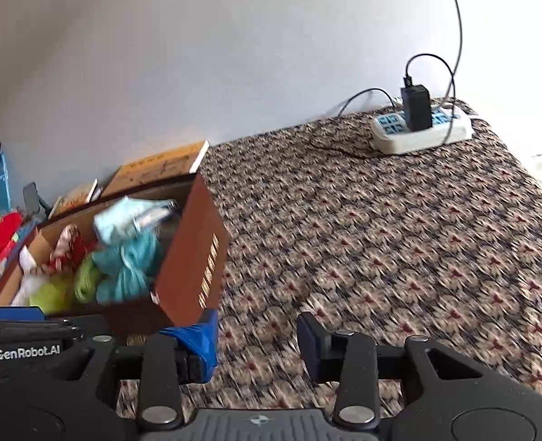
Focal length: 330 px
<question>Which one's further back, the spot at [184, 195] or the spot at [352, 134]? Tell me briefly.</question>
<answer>That would be the spot at [352, 134].</answer>
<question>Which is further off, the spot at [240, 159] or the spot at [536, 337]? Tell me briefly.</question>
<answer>The spot at [240, 159] is farther.</answer>
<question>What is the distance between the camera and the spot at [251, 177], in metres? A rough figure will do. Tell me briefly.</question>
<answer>Close to 0.59 m.</answer>
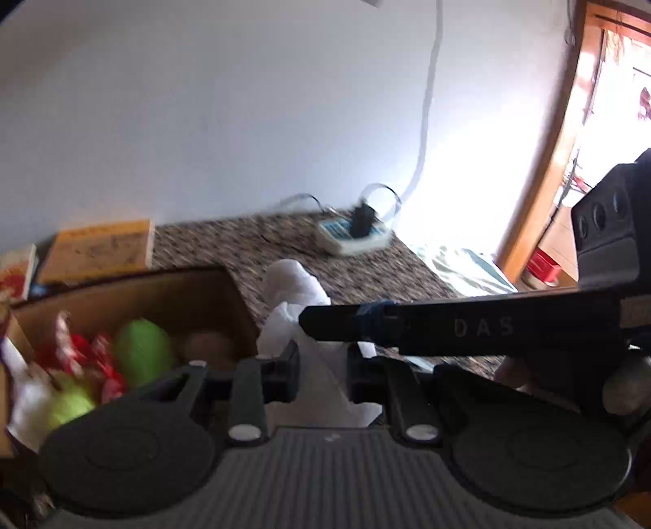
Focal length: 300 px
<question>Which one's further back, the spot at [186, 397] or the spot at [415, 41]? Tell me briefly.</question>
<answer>That would be the spot at [415, 41].</answer>
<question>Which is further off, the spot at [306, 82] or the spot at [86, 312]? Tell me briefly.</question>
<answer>The spot at [306, 82] is farther.</answer>
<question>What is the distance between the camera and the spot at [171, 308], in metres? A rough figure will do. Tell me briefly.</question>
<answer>Close to 0.36 m.</answer>
